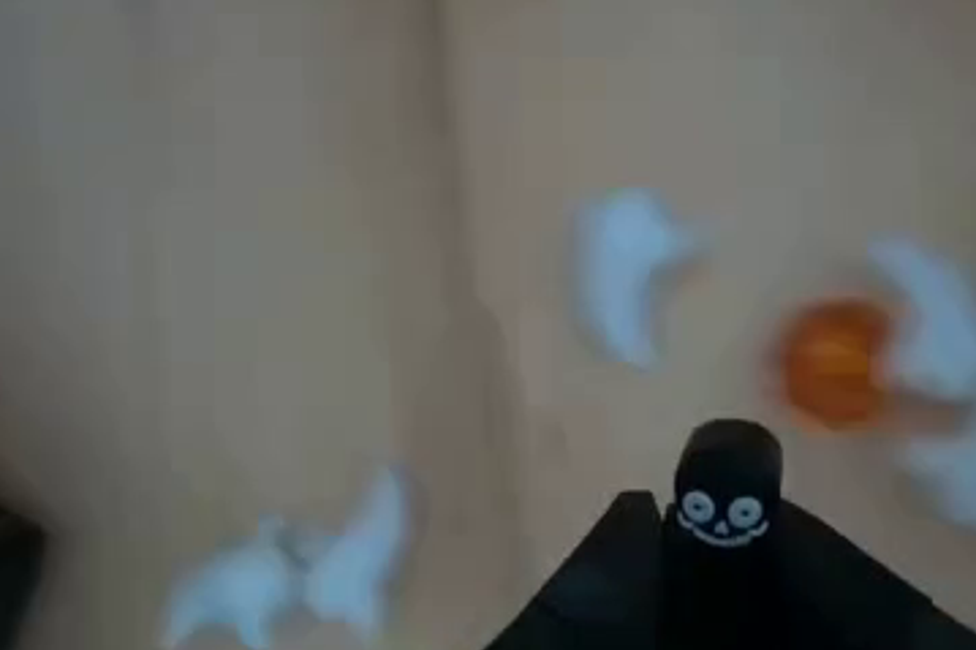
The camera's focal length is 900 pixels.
Q: If the white ghost at <947, 354> marks the destination, how far should the pumpkin at <838, 330> travel left/right, up/down and forward/back as the camera sees it?
A: 0.018 meters to the right, 0.004 meters down, 0.002 meters back
Q: Looking at the gripper camera image, is the pumpkin narrower than 0.04 meters? Answer yes or no.
A: yes
